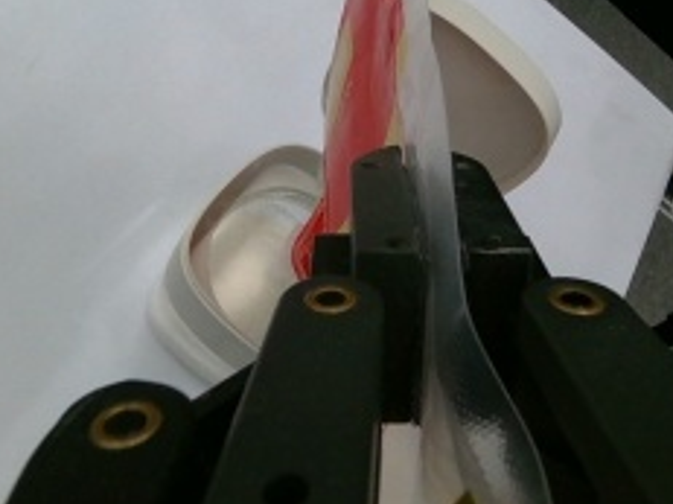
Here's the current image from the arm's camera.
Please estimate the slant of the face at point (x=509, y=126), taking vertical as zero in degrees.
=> 11 degrees
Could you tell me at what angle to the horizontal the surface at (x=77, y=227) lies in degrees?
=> 0 degrees
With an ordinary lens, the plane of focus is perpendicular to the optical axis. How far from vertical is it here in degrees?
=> 64 degrees
